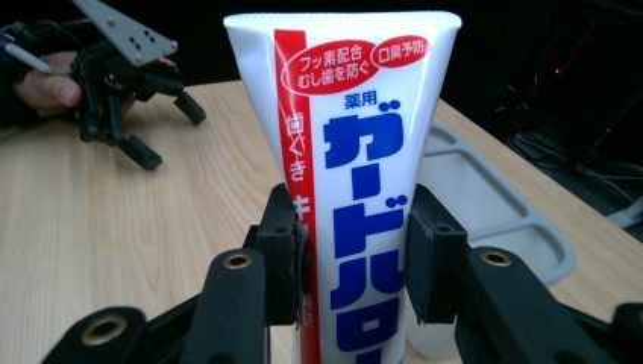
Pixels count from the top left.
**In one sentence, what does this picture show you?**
It shows a white toothpaste tube gripped between two black jaws over a wooden table, with a grey tray and another black gripper in the background.

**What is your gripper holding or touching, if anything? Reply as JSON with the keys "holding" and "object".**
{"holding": true, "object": "white toothpaste tube with red and blue Japanese text"}

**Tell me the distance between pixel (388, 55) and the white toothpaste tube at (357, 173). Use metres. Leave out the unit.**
0.027

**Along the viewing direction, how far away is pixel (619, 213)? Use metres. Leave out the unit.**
1.398

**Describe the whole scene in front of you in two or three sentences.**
A white tube with red and blue Japanese lettering is held upright between two black gripper jaws above a light wooden table. Behind it on the right is a grey tray with compartments, and at the upper left a person's hand is next to another black mechanical gripper with a metal plate. The background is dark, with some cables visible on the right.

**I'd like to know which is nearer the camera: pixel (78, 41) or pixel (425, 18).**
pixel (425, 18)

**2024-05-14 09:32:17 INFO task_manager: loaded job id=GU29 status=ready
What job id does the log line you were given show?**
The job id in the log line is GU29.

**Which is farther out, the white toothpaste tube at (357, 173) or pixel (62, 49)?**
pixel (62, 49)

